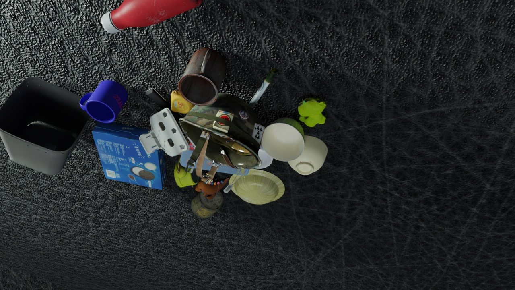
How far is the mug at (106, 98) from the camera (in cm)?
97.7
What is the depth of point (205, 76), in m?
0.79
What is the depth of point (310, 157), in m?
0.99
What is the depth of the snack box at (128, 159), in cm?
116.4
